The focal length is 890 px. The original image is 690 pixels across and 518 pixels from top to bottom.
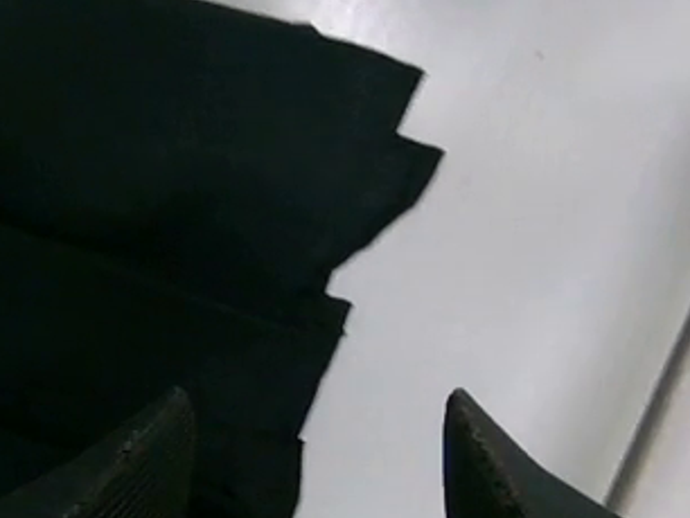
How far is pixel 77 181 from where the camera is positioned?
248 millimetres

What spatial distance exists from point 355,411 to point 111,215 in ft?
0.478

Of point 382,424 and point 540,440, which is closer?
point 382,424

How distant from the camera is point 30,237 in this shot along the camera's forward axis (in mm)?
248

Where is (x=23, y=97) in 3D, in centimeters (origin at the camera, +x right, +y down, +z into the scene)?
(-8.6, -4.3, 23.9)

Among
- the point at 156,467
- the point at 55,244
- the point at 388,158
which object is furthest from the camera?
the point at 388,158

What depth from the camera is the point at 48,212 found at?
248 millimetres

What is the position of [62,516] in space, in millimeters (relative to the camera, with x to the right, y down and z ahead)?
(-29, 27, 90)

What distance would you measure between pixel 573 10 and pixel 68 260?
284 mm

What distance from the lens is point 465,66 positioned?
15.14 inches

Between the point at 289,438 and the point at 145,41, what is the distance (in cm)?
14.8

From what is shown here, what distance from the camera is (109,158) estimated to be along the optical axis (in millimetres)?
250

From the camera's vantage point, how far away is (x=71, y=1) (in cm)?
24.1

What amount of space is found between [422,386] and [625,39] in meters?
0.214

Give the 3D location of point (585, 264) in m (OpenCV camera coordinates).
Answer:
(0.121, 0.003, 0.449)

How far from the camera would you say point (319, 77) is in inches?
10.73

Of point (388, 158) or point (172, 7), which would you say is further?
point (388, 158)

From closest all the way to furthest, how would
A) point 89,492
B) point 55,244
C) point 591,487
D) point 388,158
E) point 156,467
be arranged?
point 89,492, point 156,467, point 55,244, point 388,158, point 591,487

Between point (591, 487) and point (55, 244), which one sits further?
point (591, 487)

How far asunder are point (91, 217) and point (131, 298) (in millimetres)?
28

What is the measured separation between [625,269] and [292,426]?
23.4 centimetres

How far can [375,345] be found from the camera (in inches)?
14.24

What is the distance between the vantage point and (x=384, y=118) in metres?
0.281
